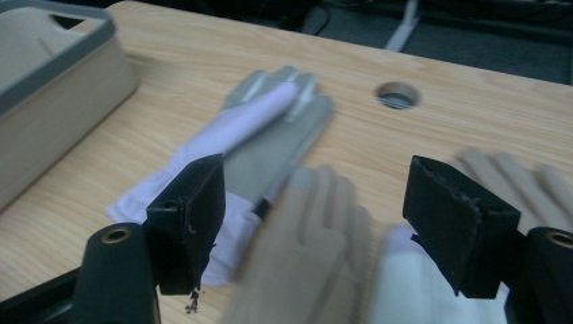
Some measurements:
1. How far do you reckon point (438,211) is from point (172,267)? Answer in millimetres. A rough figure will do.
A string stretched from point (438,211) to point (172,267) would measure 71 mm.
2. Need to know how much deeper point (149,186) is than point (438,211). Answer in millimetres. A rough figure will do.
From the camera, point (149,186) is more distant than point (438,211) by 160 mm.
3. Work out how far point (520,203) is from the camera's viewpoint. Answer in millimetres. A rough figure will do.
By my estimate, point (520,203) is 224 mm from the camera.
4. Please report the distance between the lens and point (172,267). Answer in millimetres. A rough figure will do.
In camera coordinates, point (172,267) has a depth of 70 mm.
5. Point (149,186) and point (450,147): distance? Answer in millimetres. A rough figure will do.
The real-world distance between point (149,186) and point (450,147) is approximately 277 mm.
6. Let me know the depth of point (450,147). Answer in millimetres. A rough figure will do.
The depth of point (450,147) is 283 mm.
